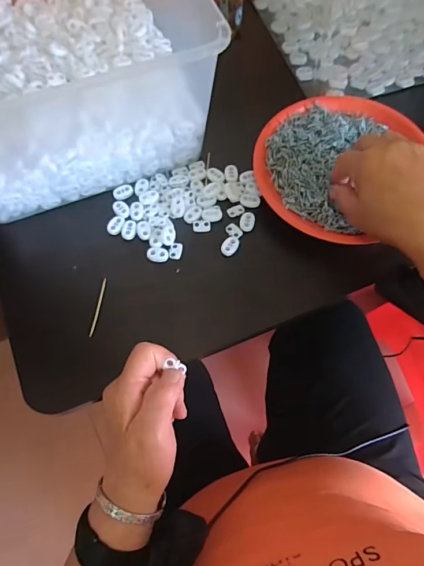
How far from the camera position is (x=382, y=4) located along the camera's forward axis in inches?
22.09

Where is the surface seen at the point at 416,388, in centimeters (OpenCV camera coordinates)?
(36.6, 19.0, 65.3)

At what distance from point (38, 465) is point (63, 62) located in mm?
1123

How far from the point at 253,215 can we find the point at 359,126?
0.529 feet

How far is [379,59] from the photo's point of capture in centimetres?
52.2

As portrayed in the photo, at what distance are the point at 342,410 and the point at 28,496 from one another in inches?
41.64

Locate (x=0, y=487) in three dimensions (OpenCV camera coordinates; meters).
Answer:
(-0.605, 0.585, 1.043)

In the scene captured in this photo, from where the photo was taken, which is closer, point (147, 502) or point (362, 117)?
point (147, 502)

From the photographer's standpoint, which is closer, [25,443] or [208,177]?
[208,177]

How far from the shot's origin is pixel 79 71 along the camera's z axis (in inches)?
16.23

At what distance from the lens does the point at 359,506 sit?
32.4 cm

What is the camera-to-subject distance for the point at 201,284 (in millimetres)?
402

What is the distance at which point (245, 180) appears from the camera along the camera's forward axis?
450mm

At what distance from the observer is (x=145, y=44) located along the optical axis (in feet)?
1.509

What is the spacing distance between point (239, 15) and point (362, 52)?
166 millimetres

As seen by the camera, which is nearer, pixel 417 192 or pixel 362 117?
pixel 417 192

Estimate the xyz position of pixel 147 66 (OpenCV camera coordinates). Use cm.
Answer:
(-6.7, -22.5, 43.3)

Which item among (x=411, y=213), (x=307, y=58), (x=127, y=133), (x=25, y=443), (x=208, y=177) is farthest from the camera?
(x=25, y=443)

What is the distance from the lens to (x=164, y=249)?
413 millimetres

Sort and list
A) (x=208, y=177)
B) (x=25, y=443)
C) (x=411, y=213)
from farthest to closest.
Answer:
(x=25, y=443) > (x=208, y=177) > (x=411, y=213)

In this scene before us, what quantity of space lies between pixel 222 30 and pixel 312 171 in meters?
0.161

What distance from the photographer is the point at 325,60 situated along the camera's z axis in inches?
20.77

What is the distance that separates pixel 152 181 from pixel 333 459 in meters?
0.380
